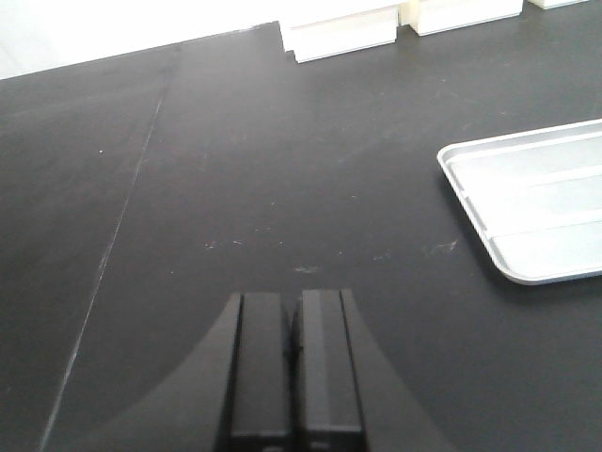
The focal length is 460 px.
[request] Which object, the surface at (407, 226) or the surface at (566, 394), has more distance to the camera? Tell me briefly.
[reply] The surface at (407, 226).
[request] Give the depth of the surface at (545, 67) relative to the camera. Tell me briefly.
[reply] Looks like 468 mm.
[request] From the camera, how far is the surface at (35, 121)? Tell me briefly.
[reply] Somewhere near 620 mm.
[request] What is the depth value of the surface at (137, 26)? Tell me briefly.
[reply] Roughly 761 mm from the viewpoint.
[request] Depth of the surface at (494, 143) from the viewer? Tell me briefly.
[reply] Maybe 368 mm.
